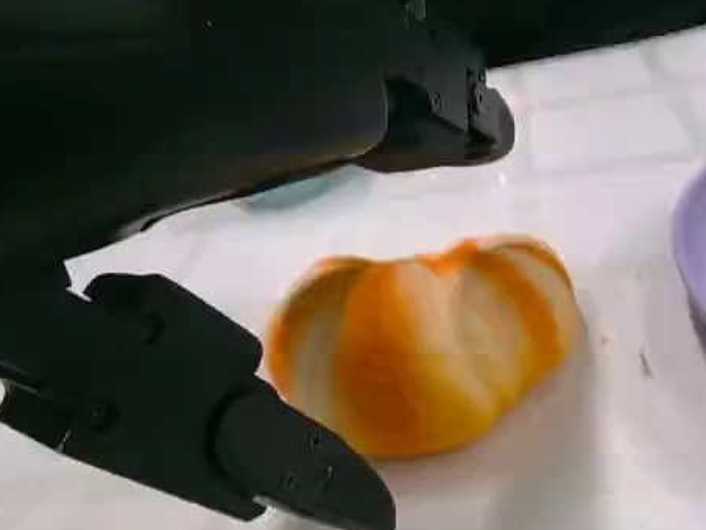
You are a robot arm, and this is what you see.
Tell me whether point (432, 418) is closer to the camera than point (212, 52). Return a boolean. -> false
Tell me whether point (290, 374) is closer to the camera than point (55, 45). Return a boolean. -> false
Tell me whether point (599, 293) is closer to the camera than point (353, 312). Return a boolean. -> false
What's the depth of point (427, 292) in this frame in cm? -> approx. 17.3 centimetres
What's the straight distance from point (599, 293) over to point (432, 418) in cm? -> approx. 9.4 centimetres
